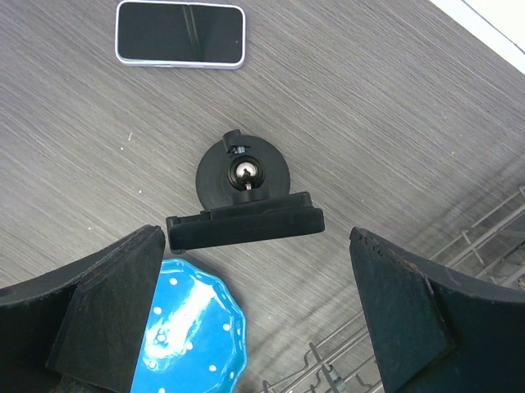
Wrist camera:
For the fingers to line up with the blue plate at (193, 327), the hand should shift 78 millimeters to the left.
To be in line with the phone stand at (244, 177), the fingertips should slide 9 millimeters to the left.
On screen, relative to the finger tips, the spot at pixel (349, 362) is lower.
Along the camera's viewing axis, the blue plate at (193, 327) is 375 millimeters out.
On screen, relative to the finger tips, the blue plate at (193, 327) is lower.
